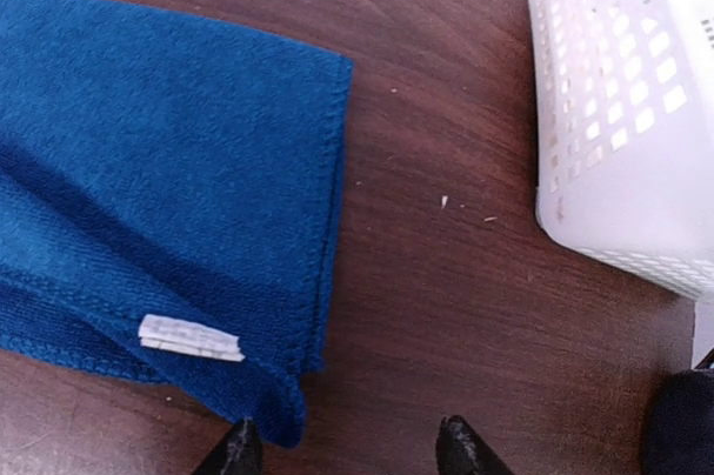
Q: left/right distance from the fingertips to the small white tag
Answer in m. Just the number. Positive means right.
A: -0.047
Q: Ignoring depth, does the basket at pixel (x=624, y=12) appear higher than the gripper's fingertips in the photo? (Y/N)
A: Y
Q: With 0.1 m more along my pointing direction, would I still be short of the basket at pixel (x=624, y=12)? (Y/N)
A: N
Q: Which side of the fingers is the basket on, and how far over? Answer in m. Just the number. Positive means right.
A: 0.098
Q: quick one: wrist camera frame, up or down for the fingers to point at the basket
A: up
